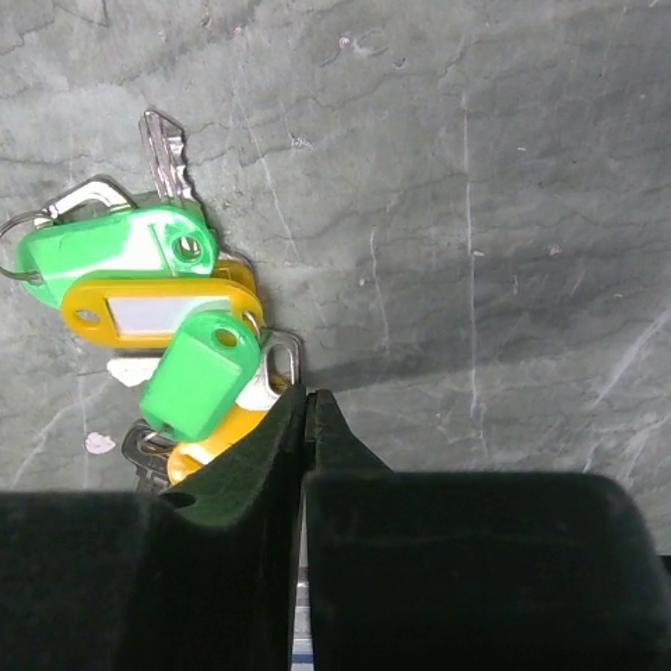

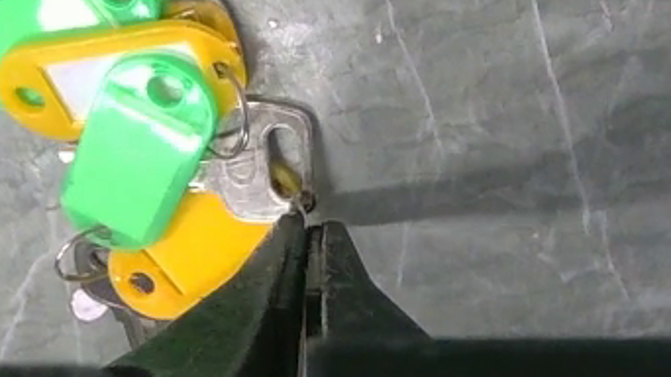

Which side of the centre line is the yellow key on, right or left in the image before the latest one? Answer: Left
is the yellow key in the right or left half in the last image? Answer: Left
